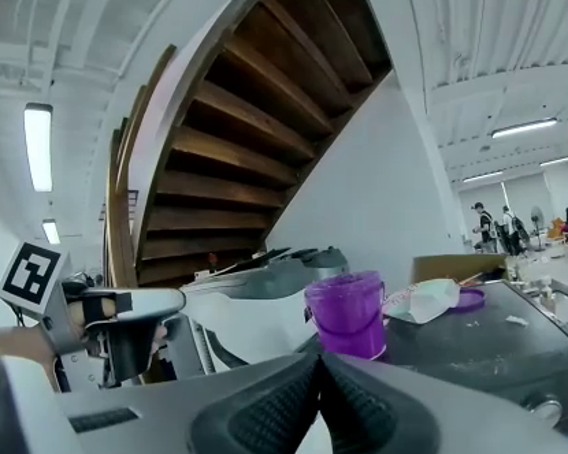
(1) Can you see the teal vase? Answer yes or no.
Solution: no
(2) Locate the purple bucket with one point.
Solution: x=348, y=315
